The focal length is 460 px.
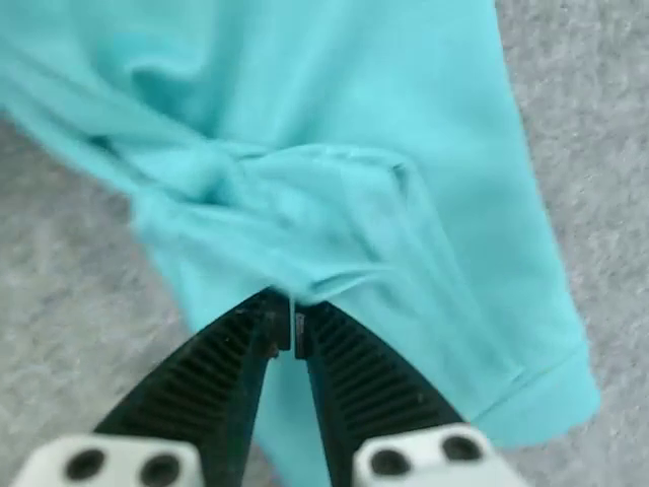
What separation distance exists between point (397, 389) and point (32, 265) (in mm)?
110

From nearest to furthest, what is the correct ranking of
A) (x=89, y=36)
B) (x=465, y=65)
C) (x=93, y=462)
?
(x=93, y=462) < (x=89, y=36) < (x=465, y=65)

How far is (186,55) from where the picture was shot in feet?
0.391

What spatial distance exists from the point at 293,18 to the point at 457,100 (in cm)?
5.4

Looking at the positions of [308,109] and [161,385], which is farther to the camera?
[308,109]

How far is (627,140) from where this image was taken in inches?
6.83

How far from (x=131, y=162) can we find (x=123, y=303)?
0.048 m

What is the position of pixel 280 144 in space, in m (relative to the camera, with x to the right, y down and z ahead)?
(-0.011, -0.026, 0.131)

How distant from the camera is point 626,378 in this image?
8.66 inches

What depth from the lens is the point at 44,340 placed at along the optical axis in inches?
5.65

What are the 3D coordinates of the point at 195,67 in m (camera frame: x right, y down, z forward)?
(-0.032, -0.044, 0.120)

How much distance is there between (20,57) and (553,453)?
26.4 centimetres

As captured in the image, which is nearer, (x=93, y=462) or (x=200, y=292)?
(x=93, y=462)

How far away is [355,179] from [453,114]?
3.7 cm

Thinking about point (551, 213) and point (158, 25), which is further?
point (551, 213)

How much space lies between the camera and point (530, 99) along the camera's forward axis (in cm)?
15.9

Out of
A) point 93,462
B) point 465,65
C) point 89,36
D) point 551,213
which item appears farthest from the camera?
point 551,213

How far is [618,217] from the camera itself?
18.4cm

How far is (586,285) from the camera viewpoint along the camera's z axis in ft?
0.632

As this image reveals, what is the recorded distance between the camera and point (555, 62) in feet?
0.513

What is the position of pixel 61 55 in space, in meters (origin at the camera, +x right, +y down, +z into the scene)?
(-0.063, -0.044, 0.112)

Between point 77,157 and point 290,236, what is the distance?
0.196 ft

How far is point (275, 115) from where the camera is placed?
0.128m
